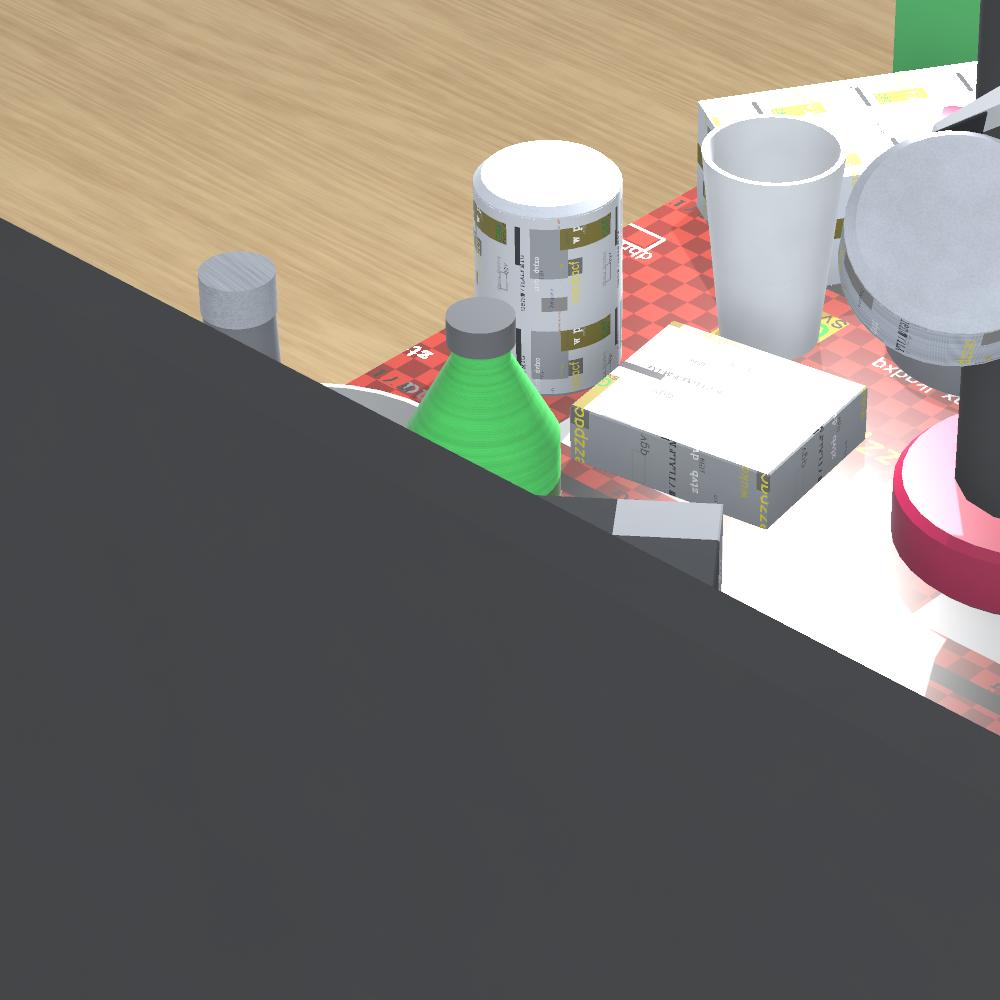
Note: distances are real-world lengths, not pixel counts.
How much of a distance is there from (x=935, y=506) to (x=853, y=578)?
0.170 feet

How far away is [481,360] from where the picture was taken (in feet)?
5.653

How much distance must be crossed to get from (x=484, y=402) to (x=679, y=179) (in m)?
2.101

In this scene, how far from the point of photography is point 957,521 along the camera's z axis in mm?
1878

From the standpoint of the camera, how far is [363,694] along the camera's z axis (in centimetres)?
109.0

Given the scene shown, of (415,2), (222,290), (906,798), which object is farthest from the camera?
(415,2)

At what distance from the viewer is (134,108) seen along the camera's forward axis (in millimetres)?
3934

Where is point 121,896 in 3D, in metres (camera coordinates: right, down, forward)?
(-0.115, 0.120, 1.228)

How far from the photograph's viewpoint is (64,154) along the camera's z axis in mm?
3861

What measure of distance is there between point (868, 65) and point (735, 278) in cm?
199.3

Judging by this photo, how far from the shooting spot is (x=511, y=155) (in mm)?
2015

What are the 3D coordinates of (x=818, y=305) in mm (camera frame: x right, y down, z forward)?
(161, -98, 2051)

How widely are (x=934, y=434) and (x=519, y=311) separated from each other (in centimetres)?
21.8

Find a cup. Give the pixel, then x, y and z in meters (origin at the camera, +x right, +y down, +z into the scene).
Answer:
(772, 227), at (0.135, -0.135, 2.004)

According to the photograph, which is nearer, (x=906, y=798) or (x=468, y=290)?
(x=906, y=798)

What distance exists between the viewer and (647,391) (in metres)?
1.979

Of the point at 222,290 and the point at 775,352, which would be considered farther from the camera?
the point at 775,352

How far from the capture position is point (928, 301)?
148.3cm
